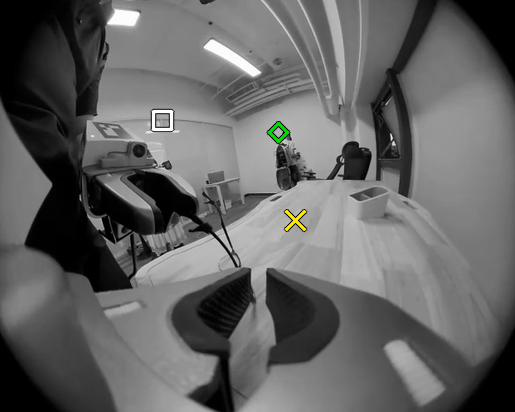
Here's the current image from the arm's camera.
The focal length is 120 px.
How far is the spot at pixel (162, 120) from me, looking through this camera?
6.6ft
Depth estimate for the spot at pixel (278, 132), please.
10.7ft
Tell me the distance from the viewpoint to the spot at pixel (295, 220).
1.4ft
